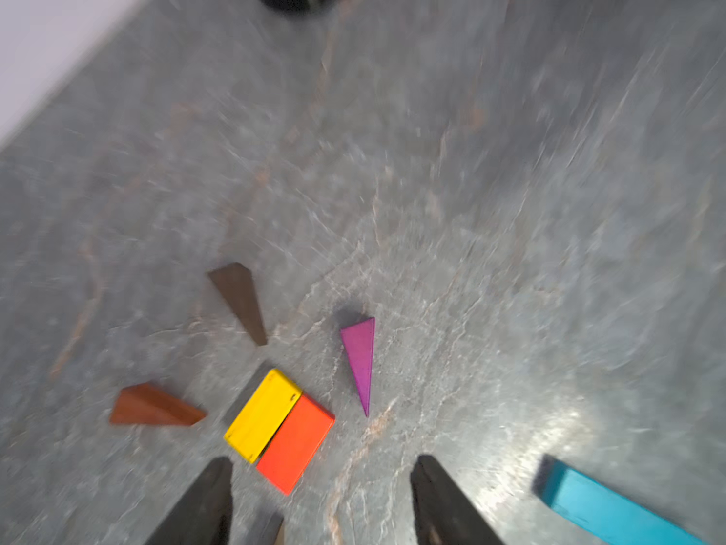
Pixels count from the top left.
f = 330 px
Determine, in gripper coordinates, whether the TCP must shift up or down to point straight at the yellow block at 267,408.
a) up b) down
b
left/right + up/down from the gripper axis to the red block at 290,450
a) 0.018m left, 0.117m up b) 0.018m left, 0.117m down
b
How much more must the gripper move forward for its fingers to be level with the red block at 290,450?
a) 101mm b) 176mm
a
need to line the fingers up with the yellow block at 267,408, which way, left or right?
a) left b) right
a
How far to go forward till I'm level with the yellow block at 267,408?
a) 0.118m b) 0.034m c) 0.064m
a
